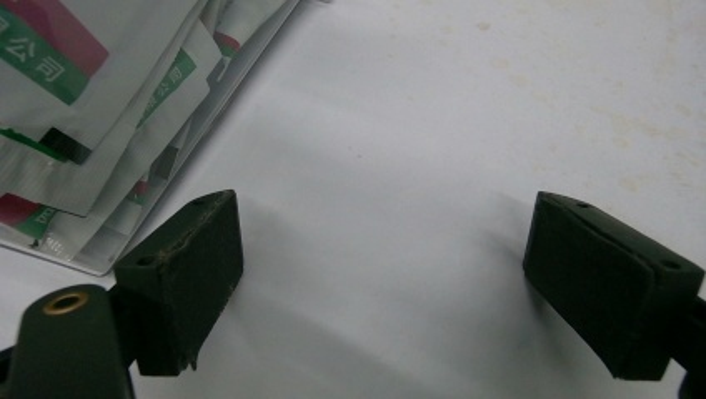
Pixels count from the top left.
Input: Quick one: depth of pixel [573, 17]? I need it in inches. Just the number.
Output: 6.0
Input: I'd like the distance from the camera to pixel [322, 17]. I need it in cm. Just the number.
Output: 15.0
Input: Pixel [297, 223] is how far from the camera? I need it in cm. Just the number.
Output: 10.9
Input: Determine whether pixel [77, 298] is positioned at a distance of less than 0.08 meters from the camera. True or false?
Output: True.
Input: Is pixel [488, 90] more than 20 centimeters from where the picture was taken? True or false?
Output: False.
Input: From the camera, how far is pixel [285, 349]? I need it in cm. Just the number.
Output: 9.3
